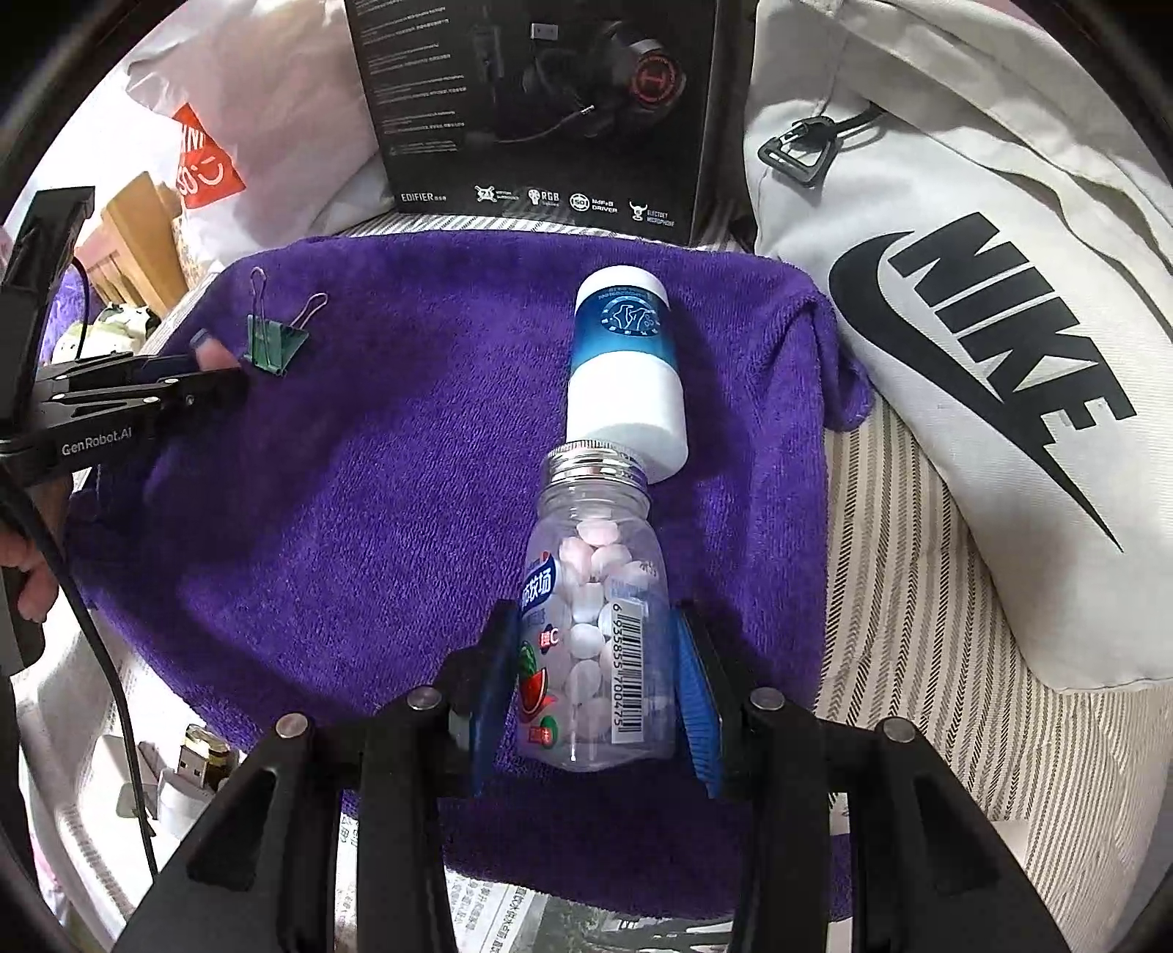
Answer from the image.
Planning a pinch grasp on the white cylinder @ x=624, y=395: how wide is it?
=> About 0.032 m
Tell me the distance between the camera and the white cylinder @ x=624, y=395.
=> About 0.120 m
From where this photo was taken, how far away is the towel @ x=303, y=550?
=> About 0.137 m
